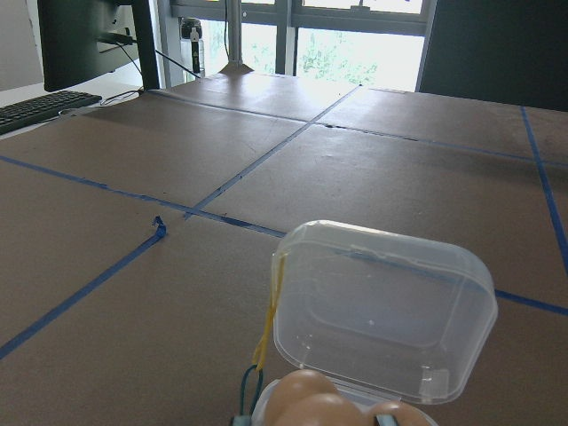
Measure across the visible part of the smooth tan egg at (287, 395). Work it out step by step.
Real span ~ 3.3 cm
Opposite edges: (266, 406), (325, 377)
Apparent span = sqrt((325 - 266)**2 + (406 - 377)**2) = 66 px
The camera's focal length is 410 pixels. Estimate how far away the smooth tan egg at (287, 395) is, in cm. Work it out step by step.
Distance from the camera = focal length * real span / apparent span = 410 * 3.3 / 66 = 20.5 cm
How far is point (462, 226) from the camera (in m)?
0.482
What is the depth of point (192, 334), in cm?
32.0
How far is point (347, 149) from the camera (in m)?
0.693
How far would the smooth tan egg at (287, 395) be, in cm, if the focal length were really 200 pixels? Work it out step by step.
Distance from the camera = focal length * real span / apparent span = 200 * 3.3 / 66 = 10.0 cm
